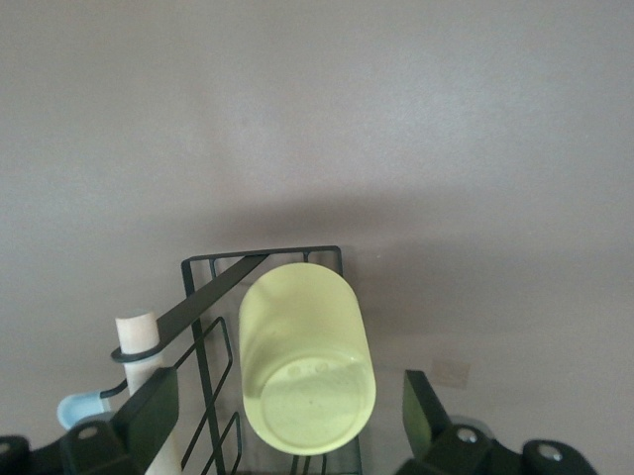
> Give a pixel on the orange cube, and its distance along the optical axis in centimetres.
I can't spot any orange cube.
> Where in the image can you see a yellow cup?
column 305, row 358
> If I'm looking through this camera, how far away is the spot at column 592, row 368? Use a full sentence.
From the lens, the spot at column 592, row 368 is about 29.4 centimetres away.
